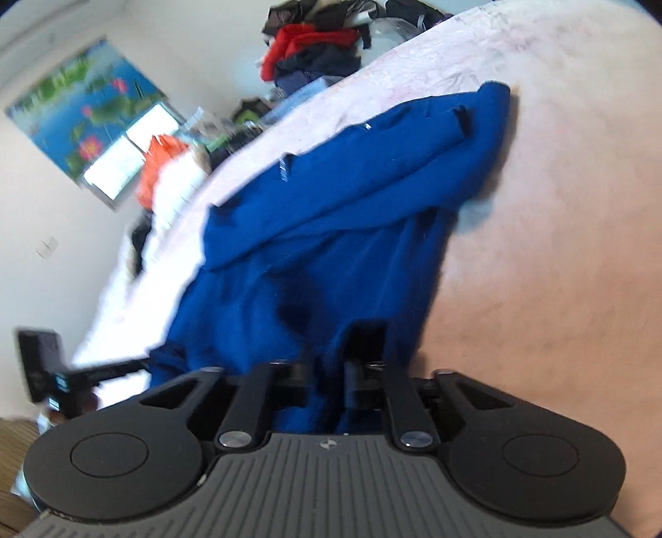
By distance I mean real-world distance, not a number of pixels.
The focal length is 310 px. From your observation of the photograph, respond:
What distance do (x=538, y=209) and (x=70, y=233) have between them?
8.537 ft

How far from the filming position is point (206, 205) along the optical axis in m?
0.80

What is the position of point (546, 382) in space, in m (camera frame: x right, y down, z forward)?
(0.090, 0.044, 0.098)

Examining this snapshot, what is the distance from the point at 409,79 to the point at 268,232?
0.34 metres

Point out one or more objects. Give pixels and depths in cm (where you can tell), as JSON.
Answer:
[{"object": "sweater", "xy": [352, 198], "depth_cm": 25.8}, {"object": "window", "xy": [128, 162]}]

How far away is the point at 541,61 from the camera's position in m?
0.21

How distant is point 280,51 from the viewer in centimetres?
155.5

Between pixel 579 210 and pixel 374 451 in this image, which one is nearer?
pixel 374 451

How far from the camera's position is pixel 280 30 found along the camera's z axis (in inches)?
56.59

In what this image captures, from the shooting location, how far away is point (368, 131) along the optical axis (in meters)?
0.33

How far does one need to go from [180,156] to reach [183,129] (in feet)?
4.79

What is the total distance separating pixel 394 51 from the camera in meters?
0.60

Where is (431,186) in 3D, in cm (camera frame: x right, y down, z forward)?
(7.0, -6.1, 19.8)

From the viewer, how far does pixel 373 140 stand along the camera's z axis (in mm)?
298

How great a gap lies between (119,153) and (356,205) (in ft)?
8.88

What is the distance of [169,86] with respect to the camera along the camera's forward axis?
232.5 cm

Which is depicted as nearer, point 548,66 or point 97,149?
point 548,66

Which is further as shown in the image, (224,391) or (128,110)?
(128,110)
